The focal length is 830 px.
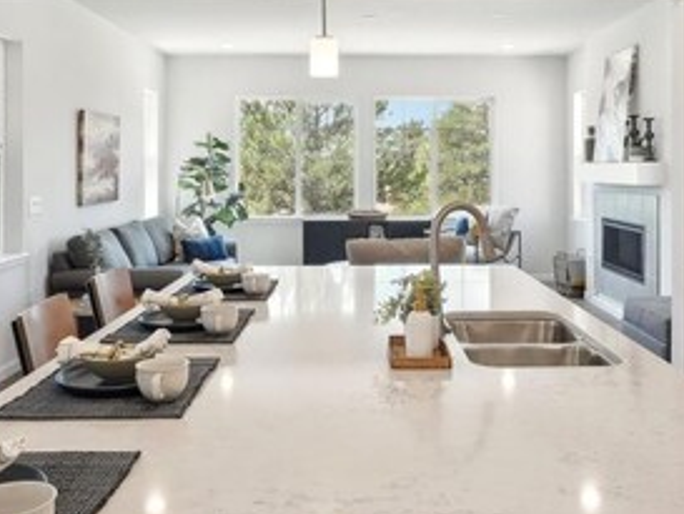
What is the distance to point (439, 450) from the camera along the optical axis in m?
1.39

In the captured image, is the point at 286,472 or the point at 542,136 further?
the point at 542,136

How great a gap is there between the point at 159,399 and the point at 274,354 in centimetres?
50

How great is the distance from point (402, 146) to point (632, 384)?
26.7 ft

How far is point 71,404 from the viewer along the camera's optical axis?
65.7 inches

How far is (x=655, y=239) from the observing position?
21.7 feet

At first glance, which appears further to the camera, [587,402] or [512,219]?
[512,219]

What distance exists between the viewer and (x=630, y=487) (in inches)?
48.0

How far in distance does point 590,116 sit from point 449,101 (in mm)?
1931

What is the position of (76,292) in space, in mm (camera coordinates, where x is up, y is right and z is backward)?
(-222, -1834, -5893)

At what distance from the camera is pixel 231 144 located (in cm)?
979

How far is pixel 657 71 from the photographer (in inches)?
253

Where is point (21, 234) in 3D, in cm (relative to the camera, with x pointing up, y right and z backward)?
(17, -211, -558)

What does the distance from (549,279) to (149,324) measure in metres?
7.79

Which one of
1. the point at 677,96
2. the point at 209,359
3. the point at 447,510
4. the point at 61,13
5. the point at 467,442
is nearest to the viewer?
the point at 447,510

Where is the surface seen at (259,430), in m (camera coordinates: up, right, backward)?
(-0.30, -0.14, -1.52)

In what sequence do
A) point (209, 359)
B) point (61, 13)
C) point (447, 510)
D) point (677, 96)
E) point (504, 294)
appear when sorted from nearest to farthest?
1. point (447, 510)
2. point (209, 359)
3. point (504, 294)
4. point (677, 96)
5. point (61, 13)

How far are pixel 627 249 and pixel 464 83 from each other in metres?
3.26

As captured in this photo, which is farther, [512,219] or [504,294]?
[512,219]

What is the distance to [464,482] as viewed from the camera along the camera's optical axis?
1248 millimetres

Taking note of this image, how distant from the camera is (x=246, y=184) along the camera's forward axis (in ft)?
32.3

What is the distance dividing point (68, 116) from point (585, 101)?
517 centimetres

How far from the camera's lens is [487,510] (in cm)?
115
